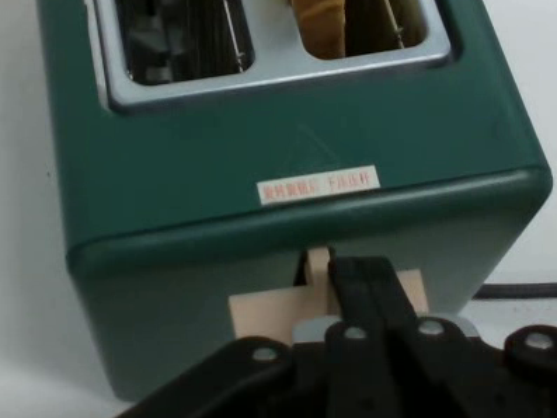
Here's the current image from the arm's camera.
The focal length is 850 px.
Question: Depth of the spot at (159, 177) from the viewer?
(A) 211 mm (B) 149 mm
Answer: (A)

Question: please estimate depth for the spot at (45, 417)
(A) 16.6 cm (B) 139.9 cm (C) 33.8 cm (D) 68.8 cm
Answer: (C)

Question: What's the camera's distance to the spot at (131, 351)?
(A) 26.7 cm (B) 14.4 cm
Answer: (A)

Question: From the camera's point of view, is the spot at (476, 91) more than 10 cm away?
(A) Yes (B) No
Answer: (A)

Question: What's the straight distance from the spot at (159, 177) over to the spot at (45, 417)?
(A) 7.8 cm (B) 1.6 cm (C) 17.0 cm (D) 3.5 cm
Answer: (C)

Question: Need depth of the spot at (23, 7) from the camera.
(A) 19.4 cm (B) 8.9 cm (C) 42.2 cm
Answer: (C)

